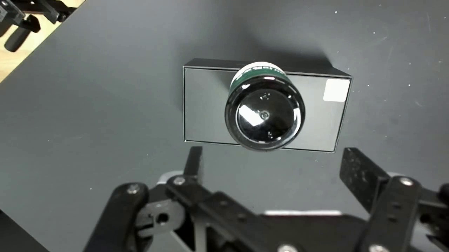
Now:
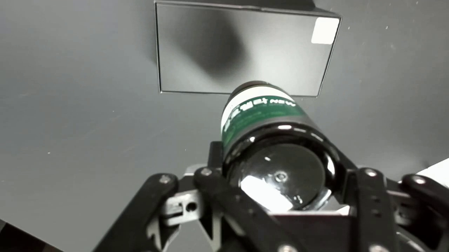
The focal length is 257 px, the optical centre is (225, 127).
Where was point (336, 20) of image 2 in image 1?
[347, 80]
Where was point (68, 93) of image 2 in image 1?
[111, 137]
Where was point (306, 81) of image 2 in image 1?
[321, 136]
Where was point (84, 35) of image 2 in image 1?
[129, 90]
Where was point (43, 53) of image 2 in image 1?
[96, 104]
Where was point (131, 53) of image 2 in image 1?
[165, 105]
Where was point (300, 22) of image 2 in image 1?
[311, 82]
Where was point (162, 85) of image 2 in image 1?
[187, 134]
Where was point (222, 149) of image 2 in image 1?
moved
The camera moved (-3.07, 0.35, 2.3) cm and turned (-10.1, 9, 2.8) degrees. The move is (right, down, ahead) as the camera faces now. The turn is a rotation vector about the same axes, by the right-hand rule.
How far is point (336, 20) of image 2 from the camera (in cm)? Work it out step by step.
Match in image 1: (347, 80)
Lens distortion: small
Without the rotation = (347, 80) rotated by (10.1, -9, -2.8) degrees = (302, 30)
Shift in x = 302 − 336 = -34 px
Pixels from centre = 302 − 225 = 77 px
Depth = (focal length × move right − pixels from centre × move ahead) ÷ shift = (257 × (-3.07) − 77 × 2.3) ÷ (-34) = (-788.99 − 177.1) ÷ (-34) = -966.09 ÷ (-34) = 28.4 cm
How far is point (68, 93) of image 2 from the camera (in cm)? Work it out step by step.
Match in image 1: (111, 137)
Lens distortion: small
Without the rotation = (111, 137) rotated by (10.1, -9, -2.8) degrees = (57, 97)
Shift in x = 57 − 68 = -11 px
Pixels from centre = 57 − 225 = -168 px
Depth = (focal length × move right − pixels from centre × move ahead) ÷ shift = (257 × (-3.07) − (-168) × 2.3) ÷ (-11) = (-788.99 − (-386.4)) ÷ (-11) = -402.59 ÷ (-11) = 36.6 cm
